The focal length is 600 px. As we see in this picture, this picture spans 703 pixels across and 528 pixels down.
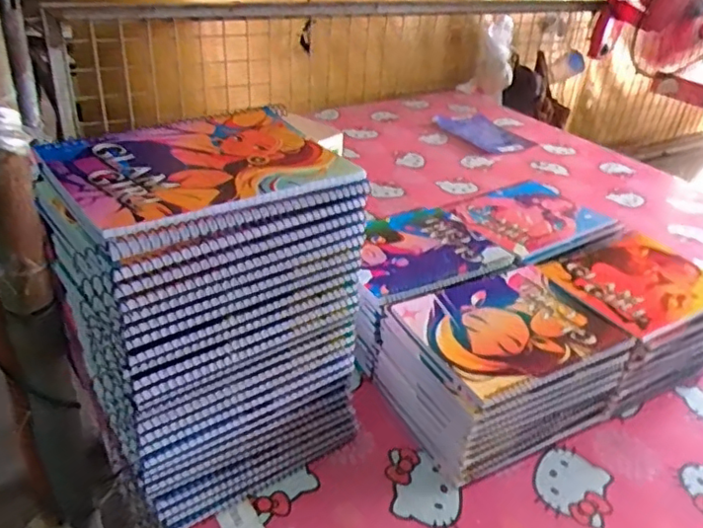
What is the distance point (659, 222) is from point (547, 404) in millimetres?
718

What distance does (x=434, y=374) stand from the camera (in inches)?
22.34

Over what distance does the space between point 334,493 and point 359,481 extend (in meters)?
0.03

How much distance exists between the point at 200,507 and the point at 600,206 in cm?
97.0

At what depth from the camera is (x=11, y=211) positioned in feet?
2.26

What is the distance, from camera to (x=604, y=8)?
1960mm

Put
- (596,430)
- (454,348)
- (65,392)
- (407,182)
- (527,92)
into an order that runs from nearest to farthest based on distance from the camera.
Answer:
(454,348), (596,430), (65,392), (407,182), (527,92)

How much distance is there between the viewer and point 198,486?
1.635 feet

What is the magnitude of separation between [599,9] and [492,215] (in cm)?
152.3

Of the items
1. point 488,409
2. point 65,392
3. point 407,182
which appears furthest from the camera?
point 407,182

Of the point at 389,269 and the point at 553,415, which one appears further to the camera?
the point at 389,269

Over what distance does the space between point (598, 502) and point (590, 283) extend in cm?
23.6

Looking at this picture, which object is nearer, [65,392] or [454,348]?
[454,348]

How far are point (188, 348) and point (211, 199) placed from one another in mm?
107

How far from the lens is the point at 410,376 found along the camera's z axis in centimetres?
59.9

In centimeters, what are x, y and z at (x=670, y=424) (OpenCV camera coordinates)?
(35.6, 18.0, 66.5)

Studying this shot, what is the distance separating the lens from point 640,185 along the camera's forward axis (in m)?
1.26

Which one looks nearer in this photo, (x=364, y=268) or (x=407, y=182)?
(x=364, y=268)

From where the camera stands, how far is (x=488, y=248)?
28.72 inches

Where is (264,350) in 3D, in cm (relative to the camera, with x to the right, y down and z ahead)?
(-6.9, 6.8, 46.8)

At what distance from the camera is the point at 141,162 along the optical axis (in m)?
0.45

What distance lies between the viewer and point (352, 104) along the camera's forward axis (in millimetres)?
1600

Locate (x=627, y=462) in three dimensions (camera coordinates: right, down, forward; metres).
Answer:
(0.284, 0.204, 0.613)
